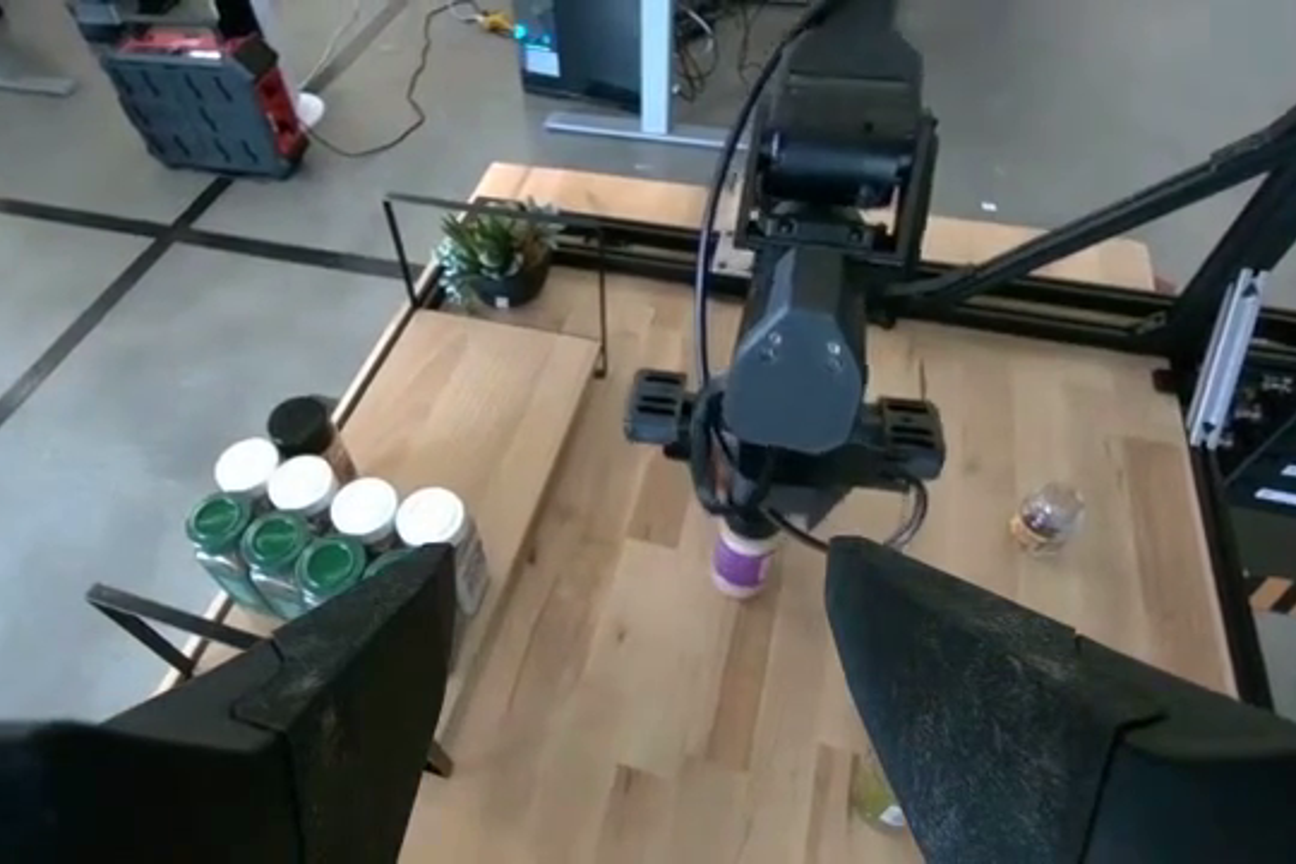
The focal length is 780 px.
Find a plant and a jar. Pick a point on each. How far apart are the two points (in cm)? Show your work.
Plant: pixel (495, 243), depth: about 78.5 cm
Jar: pixel (217, 519), depth: about 51.9 cm
Offset in the image plane: about 30.0 cm
Depth offset = 78.5 - 51.9 = 26.6 cm
Distance = sqrt(offset in the image plane^2 + depth offset^2) = sqrt(30.0^2 + 26.6^2) = 40.1 cm
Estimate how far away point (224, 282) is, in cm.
217.7
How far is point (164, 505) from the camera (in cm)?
169.8
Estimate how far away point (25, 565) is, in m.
1.631
